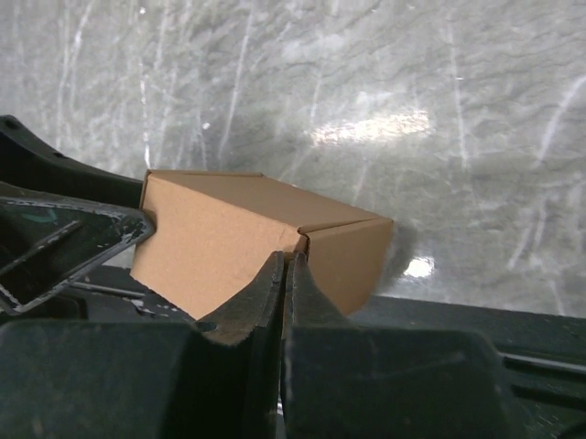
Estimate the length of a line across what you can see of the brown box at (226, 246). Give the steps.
Real size ≈ 14.2 cm
Opposite edges: (142, 243), (384, 252)
Size in pixels = sqrt((384 - 142)^2 + (252 - 243)^2) = 242 px
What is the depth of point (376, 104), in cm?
22.7
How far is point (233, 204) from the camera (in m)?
0.166
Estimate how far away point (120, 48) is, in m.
0.367
